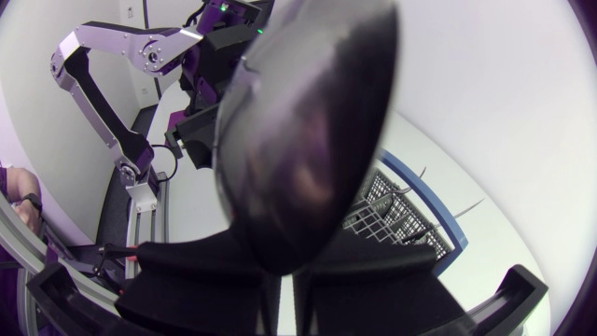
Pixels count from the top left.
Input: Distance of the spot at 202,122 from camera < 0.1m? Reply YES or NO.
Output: NO
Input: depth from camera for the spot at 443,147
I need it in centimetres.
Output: About 64.3cm
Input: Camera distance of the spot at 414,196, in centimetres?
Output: About 47.2cm
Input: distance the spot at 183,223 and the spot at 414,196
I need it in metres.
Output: About 0.555m
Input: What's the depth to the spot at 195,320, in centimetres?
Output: About 2.6cm
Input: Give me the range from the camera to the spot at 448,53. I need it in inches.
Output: About 20.1in
